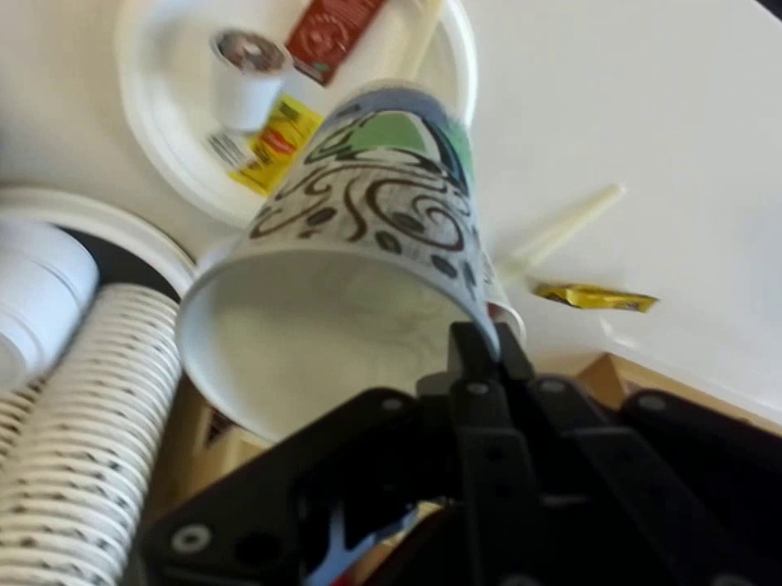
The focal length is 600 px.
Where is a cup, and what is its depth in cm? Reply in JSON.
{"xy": [318, 313], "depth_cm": 18.9}
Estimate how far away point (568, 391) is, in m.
0.126
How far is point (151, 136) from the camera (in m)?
0.395
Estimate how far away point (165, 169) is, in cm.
41.5
